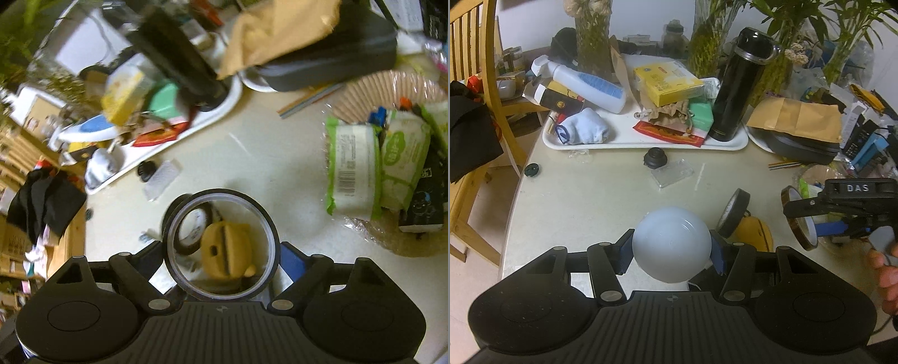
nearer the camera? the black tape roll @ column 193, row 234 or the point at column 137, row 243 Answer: black tape roll @ column 193, row 234
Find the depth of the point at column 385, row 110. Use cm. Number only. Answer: 18.4
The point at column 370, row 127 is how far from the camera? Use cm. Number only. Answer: 16.7
